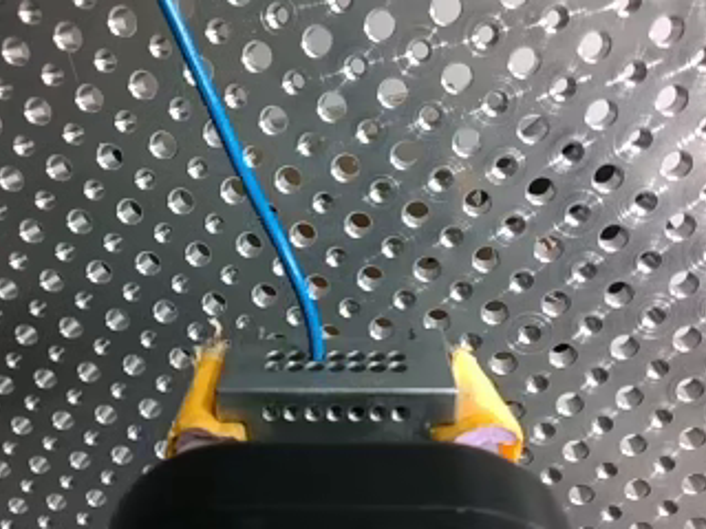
Question: Judging from the image, how far is the spot at pixel 662,128 from the spot at pixel 674,177 (centimeters)? Format: JSON
Answer: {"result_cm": 1.6}

Question: How long would a straight line from the spot at pixel 197,254 to the spot at pixel 451,217 be (centimeters)? Format: JSON
Answer: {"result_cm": 9.3}

Question: From this vantage point, how far off is the spot at pixel 674,177 (centimeters)? Format: JSON
Answer: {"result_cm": 21.3}

Question: i need the depth for the spot at pixel 451,217
Give it in centimeters. Format: JSON
Answer: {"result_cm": 22.4}

Question: What's the depth to the spot at pixel 530,40 (centimeters)? Format: JSON
Answer: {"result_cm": 20.3}

